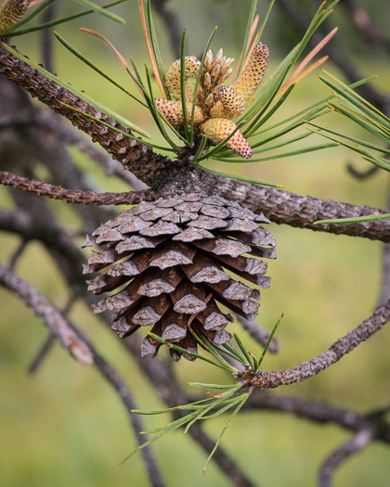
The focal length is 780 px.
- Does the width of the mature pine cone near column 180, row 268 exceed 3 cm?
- yes
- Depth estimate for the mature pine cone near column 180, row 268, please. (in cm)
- 24.1 cm
